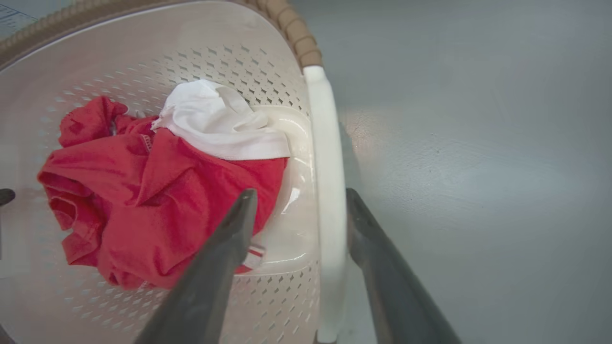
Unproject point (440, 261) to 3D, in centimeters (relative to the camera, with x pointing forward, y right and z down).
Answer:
(21.5, 12.2, 6.4)

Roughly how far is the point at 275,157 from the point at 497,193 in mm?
195

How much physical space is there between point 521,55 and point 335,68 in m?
0.164

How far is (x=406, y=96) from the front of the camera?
225 mm

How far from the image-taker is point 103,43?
0.163 meters

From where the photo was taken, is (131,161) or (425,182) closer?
(131,161)

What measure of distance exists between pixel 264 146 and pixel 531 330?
0.273 meters

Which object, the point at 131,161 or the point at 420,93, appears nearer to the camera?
the point at 131,161

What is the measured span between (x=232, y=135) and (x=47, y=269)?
0.706 ft

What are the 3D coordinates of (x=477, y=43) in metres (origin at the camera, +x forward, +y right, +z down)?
(0.206, 0.154, -0.133)

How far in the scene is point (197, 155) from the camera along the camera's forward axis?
0.188m

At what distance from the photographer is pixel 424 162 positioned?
0.221 m

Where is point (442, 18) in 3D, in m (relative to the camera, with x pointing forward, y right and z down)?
(0.214, 0.127, -0.162)

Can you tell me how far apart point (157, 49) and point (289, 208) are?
0.527 feet

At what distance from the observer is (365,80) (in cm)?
23.5

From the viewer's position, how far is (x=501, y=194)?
202 mm

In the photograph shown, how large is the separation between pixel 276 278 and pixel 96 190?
0.517 ft

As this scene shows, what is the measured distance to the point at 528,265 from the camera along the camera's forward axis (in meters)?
0.194

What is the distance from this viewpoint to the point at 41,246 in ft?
0.690

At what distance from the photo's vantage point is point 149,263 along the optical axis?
177 millimetres
